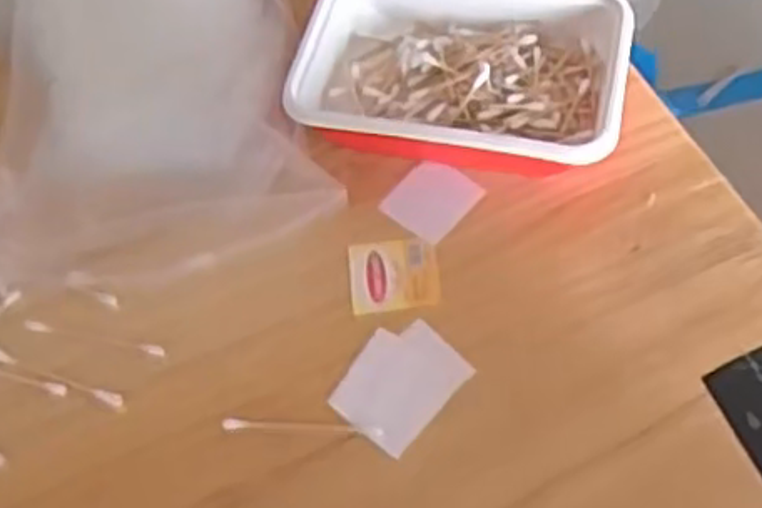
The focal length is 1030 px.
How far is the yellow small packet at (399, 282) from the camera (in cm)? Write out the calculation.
Edge pixels: (348, 276), (439, 276)
Physical size ≈ 4.5 cm
Size in the image = 439 - 348 = 91 px
Depth = focal length × physical size / size in the image = 1030 × 4.5 / 91 = 50.9 cm
